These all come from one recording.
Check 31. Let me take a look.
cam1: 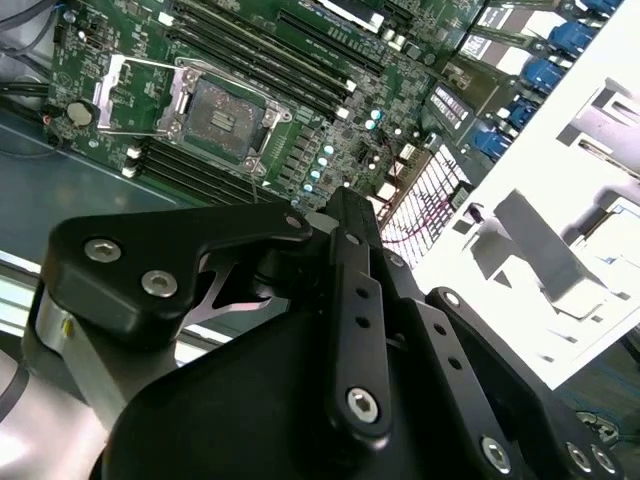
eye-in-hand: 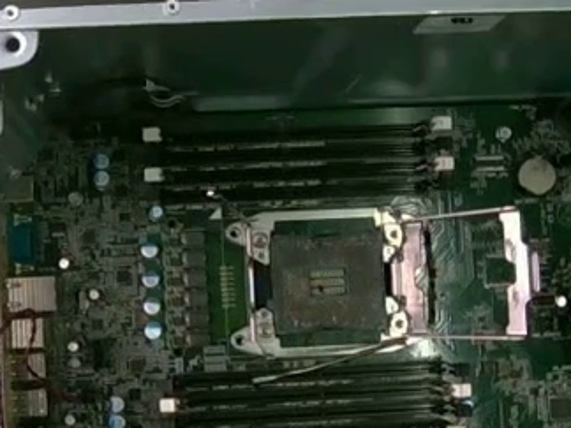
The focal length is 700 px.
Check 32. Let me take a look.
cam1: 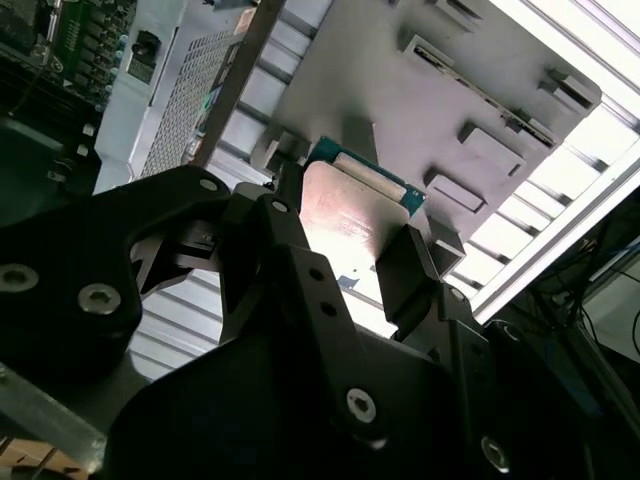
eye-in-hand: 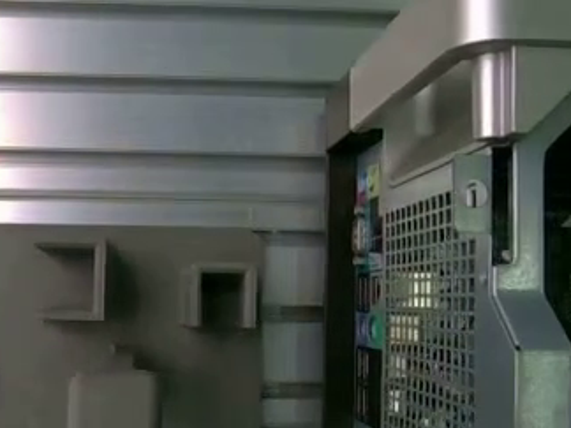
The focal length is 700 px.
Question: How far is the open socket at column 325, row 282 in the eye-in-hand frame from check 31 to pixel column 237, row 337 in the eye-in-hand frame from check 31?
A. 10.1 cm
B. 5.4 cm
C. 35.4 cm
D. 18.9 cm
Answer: B

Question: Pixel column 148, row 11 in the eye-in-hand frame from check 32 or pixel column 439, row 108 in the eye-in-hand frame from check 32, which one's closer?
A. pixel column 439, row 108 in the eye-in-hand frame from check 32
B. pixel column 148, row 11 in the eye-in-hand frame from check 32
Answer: A

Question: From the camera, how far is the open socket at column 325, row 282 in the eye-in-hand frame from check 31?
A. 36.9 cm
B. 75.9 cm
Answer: A

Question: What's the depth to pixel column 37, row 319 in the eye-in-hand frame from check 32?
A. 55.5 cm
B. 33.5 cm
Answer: B

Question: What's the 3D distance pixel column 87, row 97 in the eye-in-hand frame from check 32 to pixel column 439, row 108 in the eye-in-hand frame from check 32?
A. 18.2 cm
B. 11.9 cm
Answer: A

